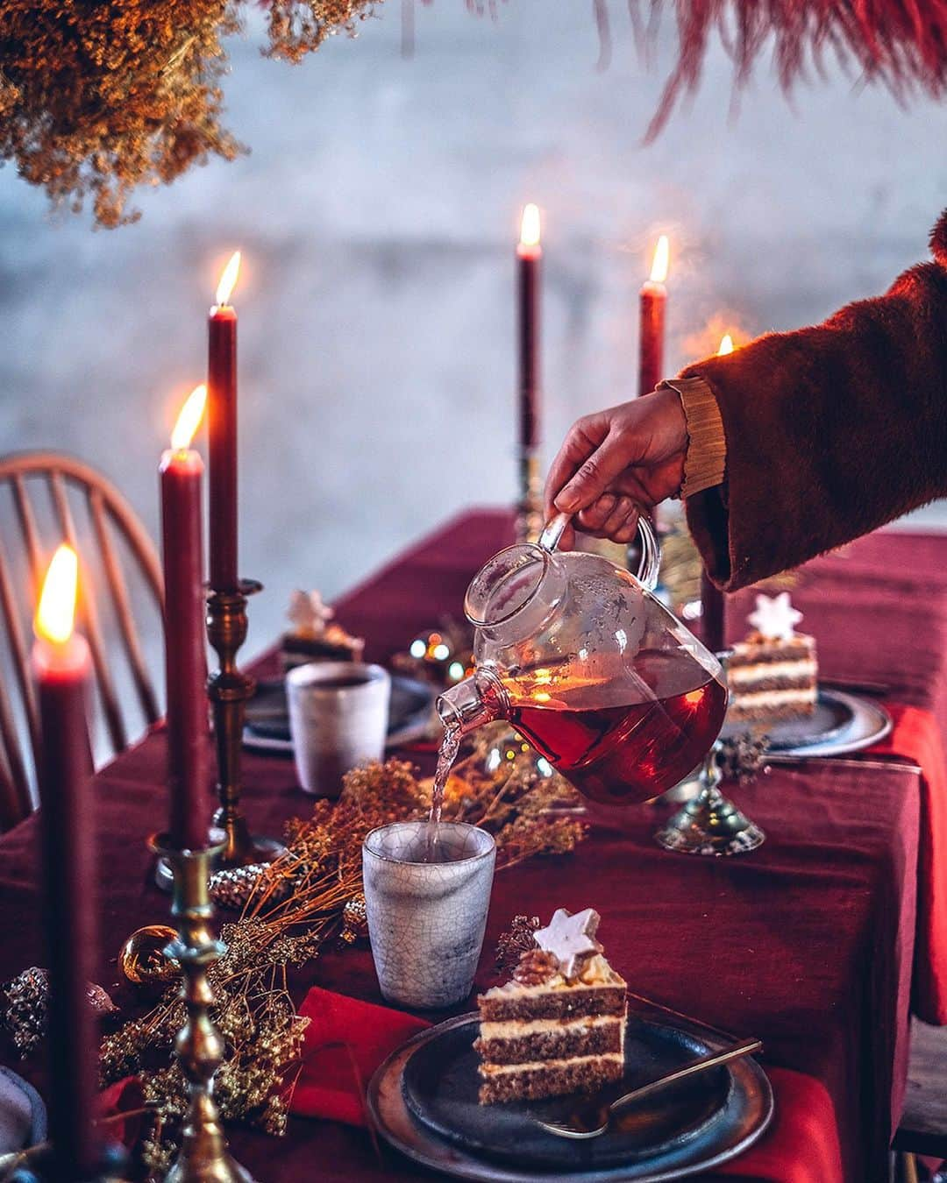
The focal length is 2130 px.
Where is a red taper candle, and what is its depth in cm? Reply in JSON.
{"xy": [185, 631], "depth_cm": 105.5}
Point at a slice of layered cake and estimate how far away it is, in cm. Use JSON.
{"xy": [554, 1019], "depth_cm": 118.4}
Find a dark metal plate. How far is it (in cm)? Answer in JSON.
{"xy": [277, 713], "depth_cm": 185.3}
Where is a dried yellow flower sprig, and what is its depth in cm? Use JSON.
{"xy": [313, 920], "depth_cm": 142.0}
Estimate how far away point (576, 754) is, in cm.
133.4
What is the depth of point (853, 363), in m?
1.549
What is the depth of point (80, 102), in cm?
159.6
